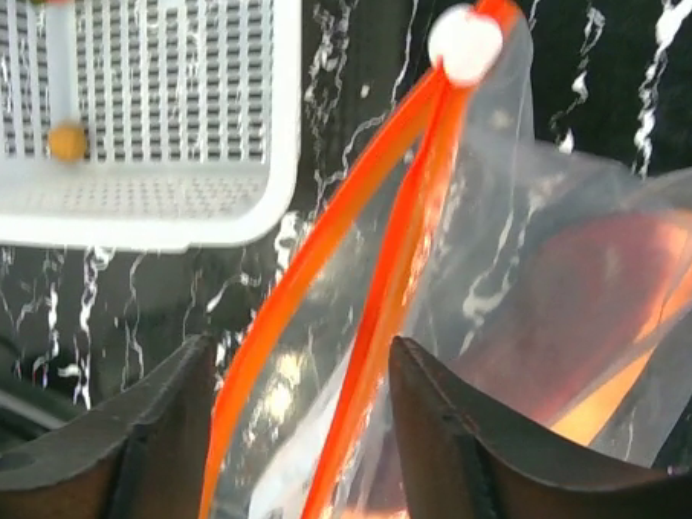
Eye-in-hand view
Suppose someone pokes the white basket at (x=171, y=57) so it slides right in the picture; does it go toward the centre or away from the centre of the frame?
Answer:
toward the centre
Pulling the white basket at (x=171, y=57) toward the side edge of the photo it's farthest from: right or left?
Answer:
right
